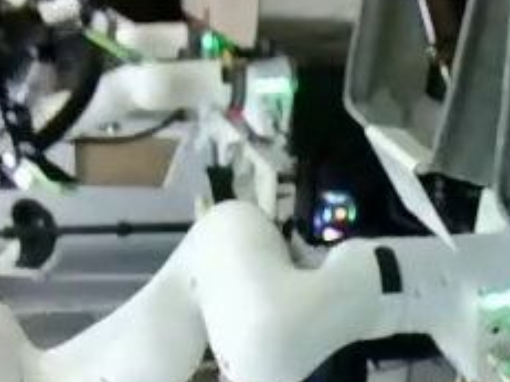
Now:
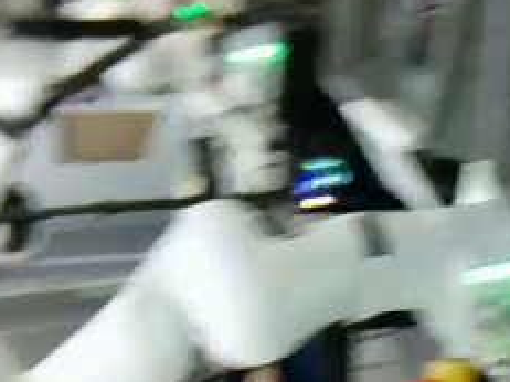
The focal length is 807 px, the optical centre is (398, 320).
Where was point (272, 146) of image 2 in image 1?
[283, 178]
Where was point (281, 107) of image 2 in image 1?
[291, 141]
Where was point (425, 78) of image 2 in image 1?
[434, 108]
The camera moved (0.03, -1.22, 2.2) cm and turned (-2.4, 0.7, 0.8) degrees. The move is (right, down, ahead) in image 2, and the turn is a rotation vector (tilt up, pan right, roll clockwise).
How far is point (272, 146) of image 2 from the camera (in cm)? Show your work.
Match in image 1: (283, 178)
Lens distortion: small
Without the rotation = (283, 178) rotated by (2.4, -0.7, -0.8) degrees = (270, 144)
Shift in x = 270 - 272 = -2 px, too small to triangulate
Depth by eye ~ 188.6 cm
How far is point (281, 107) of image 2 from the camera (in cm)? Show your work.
Match in image 1: (291, 141)
Lens distortion: too large to triangulate
Depth by eye ~ 183.3 cm
